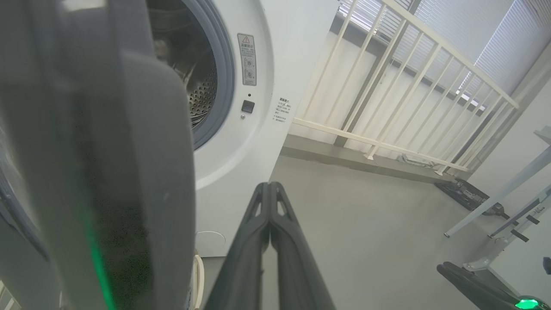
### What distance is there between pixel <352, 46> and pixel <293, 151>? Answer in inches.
~28.4 in

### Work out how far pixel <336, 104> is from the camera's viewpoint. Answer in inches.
~56.4 in

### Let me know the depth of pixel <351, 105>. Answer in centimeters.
~146.1 cm

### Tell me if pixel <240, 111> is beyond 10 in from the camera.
yes

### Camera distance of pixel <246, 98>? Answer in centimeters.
~38.9 cm

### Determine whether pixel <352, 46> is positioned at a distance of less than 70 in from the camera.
yes

